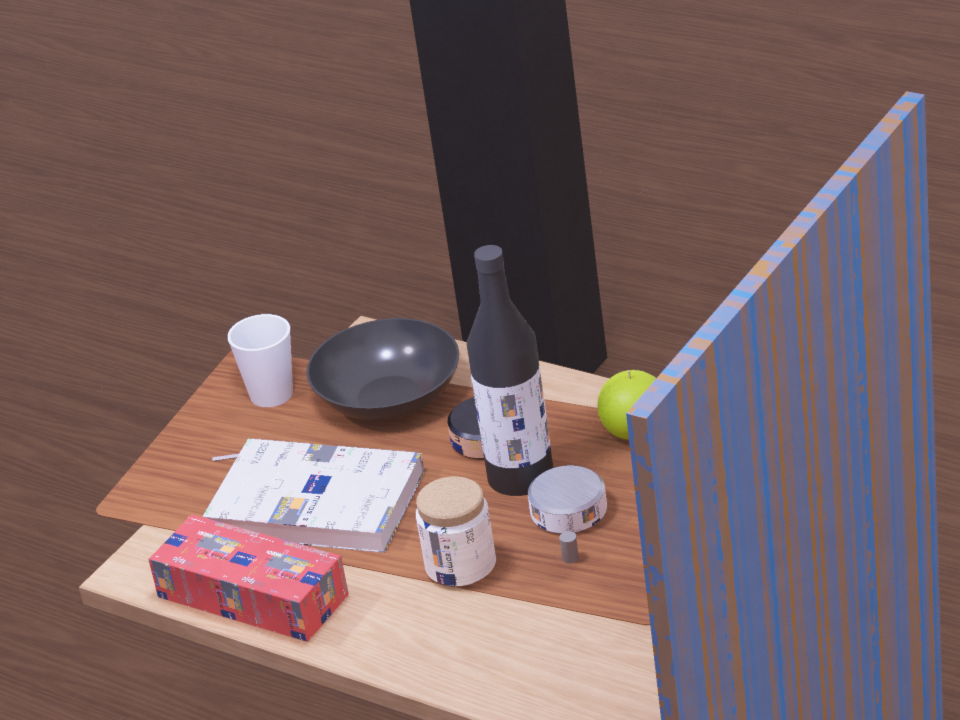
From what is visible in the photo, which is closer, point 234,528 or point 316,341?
point 234,528

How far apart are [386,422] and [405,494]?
162 millimetres

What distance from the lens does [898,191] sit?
102.47 inches

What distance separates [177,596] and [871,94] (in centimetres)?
285.3

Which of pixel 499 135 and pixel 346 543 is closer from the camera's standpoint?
pixel 346 543

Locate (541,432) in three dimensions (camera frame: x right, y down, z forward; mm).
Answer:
(68, 80, 2863)

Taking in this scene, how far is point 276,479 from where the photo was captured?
115.29 inches

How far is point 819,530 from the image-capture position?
2620 millimetres

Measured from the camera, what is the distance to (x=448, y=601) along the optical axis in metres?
2.763

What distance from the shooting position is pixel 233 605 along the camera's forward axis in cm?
276.6

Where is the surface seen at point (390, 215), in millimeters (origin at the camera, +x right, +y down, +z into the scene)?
(-178, -288, 5149)

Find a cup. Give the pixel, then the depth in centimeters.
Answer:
[264,358], 304.3 centimeters

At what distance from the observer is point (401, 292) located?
16.127 feet

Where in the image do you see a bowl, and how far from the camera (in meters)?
[383,368], 3.119 meters

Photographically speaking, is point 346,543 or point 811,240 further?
point 346,543

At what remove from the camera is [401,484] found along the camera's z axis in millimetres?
2892

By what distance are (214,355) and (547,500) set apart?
2.081m

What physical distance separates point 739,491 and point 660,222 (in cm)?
261.0

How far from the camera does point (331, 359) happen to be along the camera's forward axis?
3.103 meters
